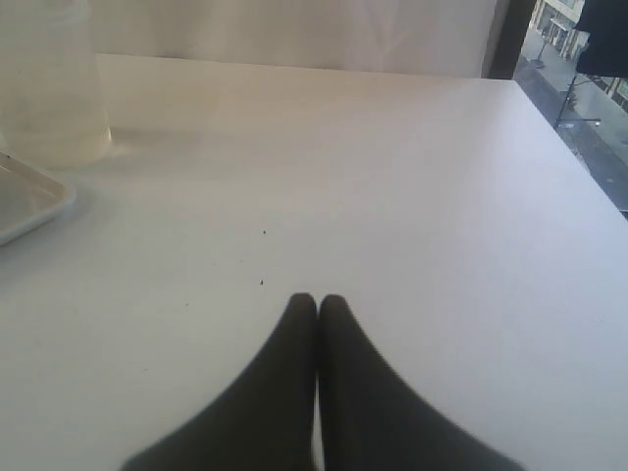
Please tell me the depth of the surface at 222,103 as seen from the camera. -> The surface at 222,103 is at a depth of 59.9 centimetres.
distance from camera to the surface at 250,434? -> Relative to the camera, the surface at 250,434 sits at a depth of 6.3 centimetres.
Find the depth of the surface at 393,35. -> The camera sees the surface at 393,35 at a depth of 67.6 centimetres.
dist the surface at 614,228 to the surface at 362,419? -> A straight line from the surface at 614,228 to the surface at 362,419 would be 42.7 centimetres long.
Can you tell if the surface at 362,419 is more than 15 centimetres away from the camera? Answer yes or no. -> no
